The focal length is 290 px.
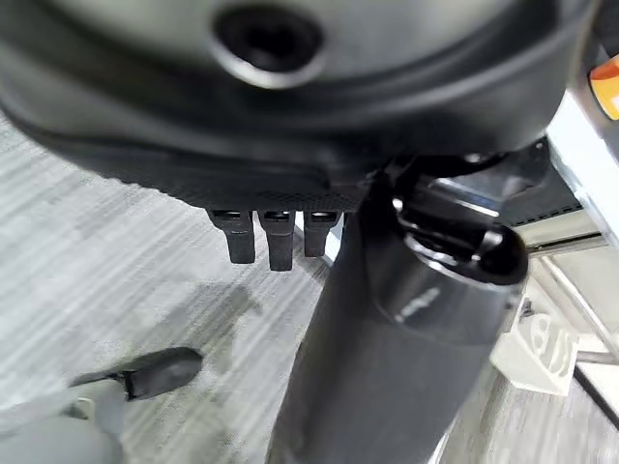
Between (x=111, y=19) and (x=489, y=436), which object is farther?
(x=489, y=436)

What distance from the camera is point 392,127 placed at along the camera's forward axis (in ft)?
0.171

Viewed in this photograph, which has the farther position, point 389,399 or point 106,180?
point 106,180

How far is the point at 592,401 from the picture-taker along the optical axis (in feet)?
3.492

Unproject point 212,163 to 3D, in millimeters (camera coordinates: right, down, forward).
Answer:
(-23, -16, 59)

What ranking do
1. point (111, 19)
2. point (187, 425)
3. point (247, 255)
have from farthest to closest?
point (187, 425) > point (247, 255) > point (111, 19)

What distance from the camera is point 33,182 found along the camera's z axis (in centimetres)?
53.0

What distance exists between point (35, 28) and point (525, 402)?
123.9 centimetres

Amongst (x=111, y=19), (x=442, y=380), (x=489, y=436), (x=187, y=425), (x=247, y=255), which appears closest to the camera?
(x=111, y=19)

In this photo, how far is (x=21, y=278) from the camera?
0.505 m

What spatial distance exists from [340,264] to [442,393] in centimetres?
3.5

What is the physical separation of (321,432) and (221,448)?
64.6 cm

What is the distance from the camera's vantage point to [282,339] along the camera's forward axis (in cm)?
65.3

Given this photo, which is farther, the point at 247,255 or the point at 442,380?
the point at 247,255

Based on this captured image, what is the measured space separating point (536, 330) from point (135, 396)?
892mm

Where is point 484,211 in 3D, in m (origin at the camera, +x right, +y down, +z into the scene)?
(0.033, -0.007, 0.060)

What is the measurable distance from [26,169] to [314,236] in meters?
0.673

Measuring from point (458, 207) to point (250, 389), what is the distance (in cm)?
65.9

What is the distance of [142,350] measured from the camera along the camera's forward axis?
1.814ft

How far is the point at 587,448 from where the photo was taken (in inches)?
40.16

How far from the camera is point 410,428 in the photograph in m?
0.066

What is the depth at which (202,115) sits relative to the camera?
0.051m

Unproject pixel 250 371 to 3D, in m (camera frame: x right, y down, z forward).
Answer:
(-0.153, 0.271, 0.618)
